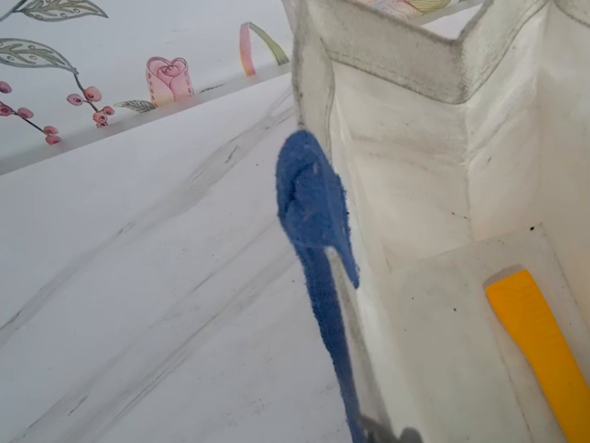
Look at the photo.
Along the viewing direction, how far away is the spot at <175, 208> (millimeters)?
463
How far does the camera sit from the spot at <468, 91> (millimeters)?
190
Could you estimate how much farther the spot at <95, 244> is from the camera than the pouch @ <530, 136> (millimeters)?
235
Quick one: depth of the spot at <105, 114> (millimeters)?
569
How far does the spot at <194, 138> lie from the point of view of this shot (millimeters)?
502
What's the range from the camera to the spot at <171, 51> (millimeters)?
525
Please report the distance between the lens and the spot at <77, 350>. [millimeters]
419
Using depth, how far is the spot at <95, 244> from the pouch @ <530, 136> (millimeters)?
387
